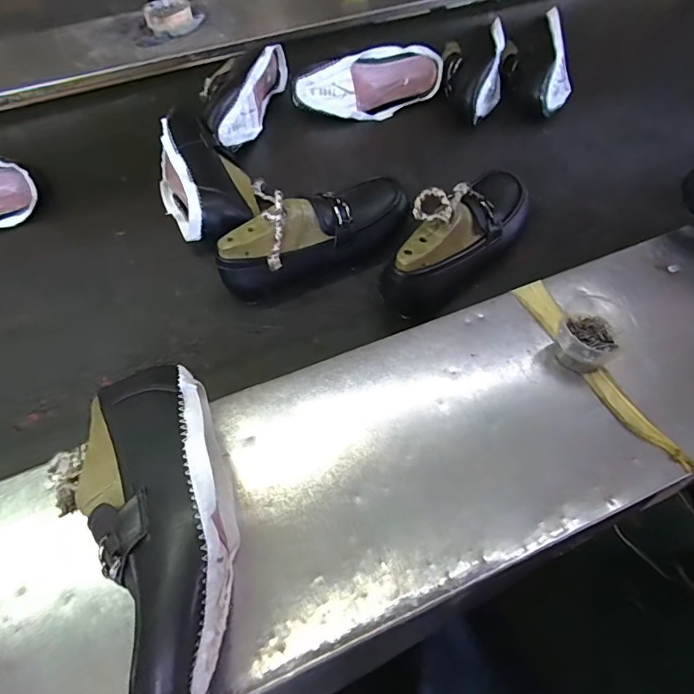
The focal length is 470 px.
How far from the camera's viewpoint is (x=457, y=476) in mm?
400

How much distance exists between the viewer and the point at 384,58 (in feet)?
2.31

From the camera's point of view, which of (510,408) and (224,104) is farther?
(224,104)

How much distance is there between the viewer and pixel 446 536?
37.6cm

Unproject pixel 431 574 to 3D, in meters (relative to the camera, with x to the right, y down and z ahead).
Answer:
(0.064, 0.172, 0.362)

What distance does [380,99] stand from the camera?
741 mm

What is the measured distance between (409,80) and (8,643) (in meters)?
0.83

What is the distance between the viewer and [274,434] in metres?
0.42

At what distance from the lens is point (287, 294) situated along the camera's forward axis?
1.812 ft

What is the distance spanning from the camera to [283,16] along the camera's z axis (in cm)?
86.1

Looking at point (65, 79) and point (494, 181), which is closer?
point (494, 181)

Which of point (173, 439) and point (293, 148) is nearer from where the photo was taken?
point (173, 439)

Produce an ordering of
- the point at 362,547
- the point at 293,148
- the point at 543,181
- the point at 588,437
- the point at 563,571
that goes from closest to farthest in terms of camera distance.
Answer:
the point at 362,547 → the point at 588,437 → the point at 543,181 → the point at 293,148 → the point at 563,571

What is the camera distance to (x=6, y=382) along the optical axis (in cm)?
49.6

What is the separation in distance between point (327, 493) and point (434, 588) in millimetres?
106

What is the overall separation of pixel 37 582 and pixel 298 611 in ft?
0.66

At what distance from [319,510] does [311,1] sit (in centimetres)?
94.2

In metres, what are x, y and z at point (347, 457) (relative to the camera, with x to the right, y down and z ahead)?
(0.001, 0.095, 0.410)

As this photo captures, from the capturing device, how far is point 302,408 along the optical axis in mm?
431

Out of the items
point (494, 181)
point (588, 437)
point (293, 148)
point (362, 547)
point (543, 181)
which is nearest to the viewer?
point (362, 547)

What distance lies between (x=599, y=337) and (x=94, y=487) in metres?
0.44

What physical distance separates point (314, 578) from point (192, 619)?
0.349 ft

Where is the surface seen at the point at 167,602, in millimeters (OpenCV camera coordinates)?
(-107, 152, 285)
